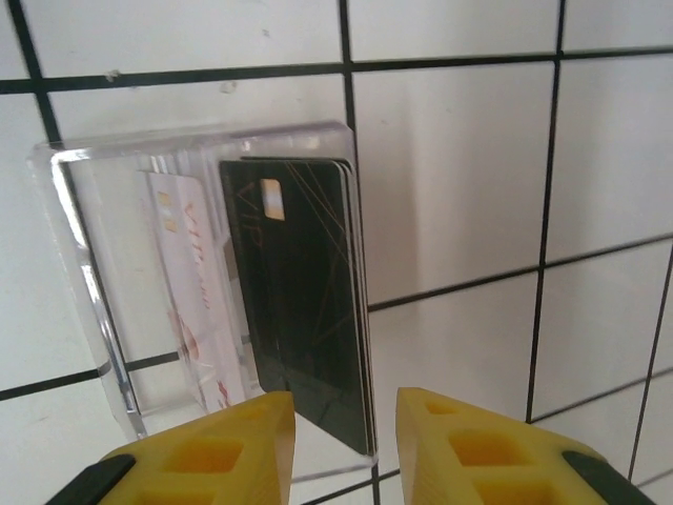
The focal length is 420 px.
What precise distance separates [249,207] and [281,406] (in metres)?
0.063

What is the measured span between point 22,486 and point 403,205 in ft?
0.607

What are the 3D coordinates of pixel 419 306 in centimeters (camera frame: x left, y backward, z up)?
(-3.9, -19.5, -2.3)

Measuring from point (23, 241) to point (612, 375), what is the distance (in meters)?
0.316

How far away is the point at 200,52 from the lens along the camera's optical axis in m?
0.136

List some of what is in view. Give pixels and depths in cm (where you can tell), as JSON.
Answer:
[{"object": "black card", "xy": [300, 284], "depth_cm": 11.8}, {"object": "pale card", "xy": [189, 274]}]

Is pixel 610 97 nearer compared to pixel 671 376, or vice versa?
pixel 610 97

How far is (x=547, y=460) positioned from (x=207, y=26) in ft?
0.484

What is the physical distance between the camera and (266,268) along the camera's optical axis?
12.7cm

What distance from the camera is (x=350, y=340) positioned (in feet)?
0.361

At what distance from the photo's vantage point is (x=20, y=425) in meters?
0.150

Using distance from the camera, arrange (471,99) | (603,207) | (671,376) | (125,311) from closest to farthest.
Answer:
(125,311), (471,99), (603,207), (671,376)

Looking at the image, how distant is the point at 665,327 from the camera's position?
26.5 centimetres

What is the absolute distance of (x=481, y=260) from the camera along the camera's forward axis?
199 mm

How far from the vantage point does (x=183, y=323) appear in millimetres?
154

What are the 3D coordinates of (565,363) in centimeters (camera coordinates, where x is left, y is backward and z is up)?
(-13.5, -24.2, -6.3)

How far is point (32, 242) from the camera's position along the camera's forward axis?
0.135 m

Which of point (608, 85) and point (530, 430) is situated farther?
point (608, 85)
